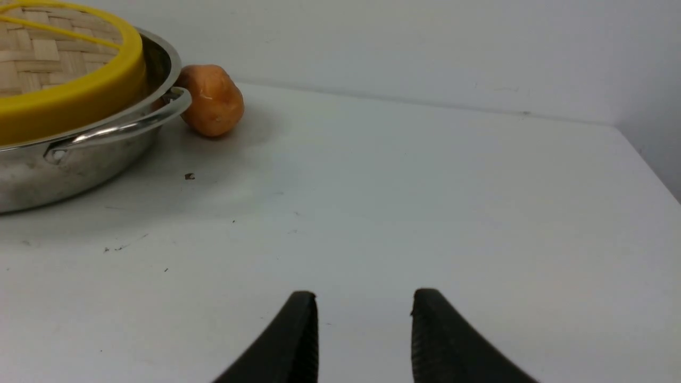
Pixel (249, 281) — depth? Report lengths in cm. Roughly 32.9 cm.
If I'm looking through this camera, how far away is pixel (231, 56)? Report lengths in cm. I'd estimate 56.4 cm.
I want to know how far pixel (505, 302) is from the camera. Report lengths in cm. Around 33.3 cm.
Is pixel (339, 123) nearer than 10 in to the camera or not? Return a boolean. false
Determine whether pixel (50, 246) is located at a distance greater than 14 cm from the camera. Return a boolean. true
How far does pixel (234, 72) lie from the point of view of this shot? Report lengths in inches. Roughly 22.7 in from the viewpoint.
